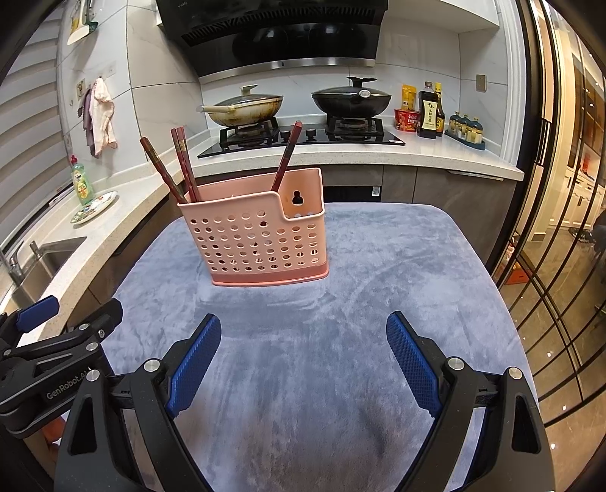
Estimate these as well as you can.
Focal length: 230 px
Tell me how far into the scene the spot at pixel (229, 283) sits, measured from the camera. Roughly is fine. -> 348 mm
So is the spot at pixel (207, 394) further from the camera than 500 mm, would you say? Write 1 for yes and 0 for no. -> 0
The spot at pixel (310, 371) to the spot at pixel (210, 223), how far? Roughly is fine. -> 214 mm
